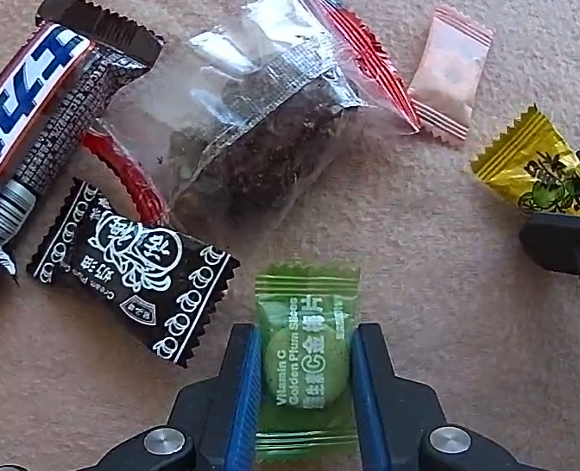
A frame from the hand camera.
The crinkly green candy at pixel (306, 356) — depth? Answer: 11.7 cm
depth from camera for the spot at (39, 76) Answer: 12.0 cm
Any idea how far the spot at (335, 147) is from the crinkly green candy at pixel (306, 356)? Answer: 5.0 cm
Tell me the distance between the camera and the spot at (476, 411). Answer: 13.0 cm
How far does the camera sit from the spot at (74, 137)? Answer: 12.4 cm
